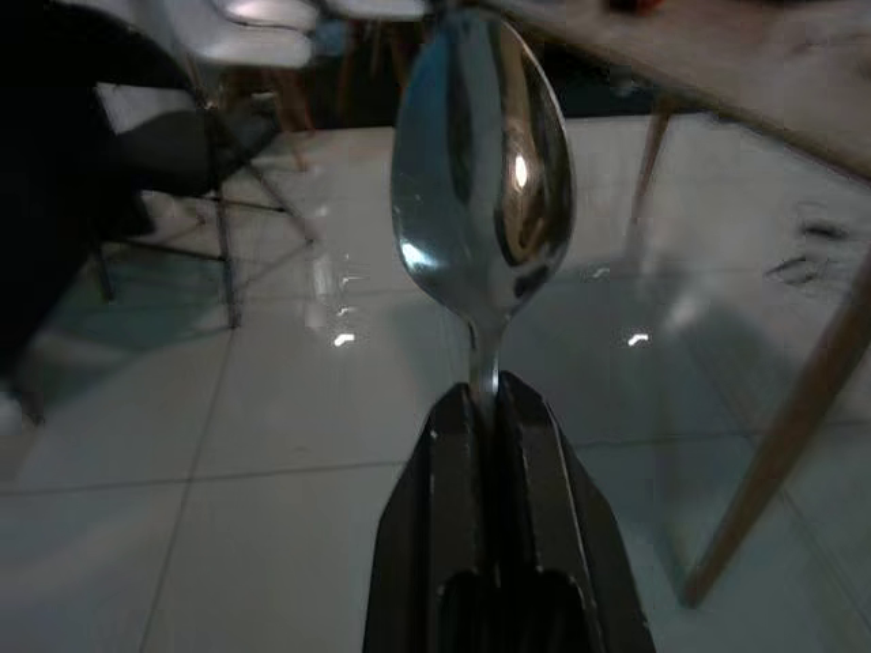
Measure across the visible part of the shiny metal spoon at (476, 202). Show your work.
True size: about 3.7 cm
Edges: (391, 202), (574, 202)
Size in the image = 574 - 391 = 183 px
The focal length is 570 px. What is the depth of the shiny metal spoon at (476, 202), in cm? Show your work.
Depth = focal length * true size / size in the image = 570 * 3.7 / 183 = 11.5 cm
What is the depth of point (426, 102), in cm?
11.3
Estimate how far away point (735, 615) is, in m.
0.823
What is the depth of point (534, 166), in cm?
10.6
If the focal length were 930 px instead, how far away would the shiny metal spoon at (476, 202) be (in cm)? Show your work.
Depth = focal length * true size / size in the image = 930 * 3.7 / 183 = 18.8 cm
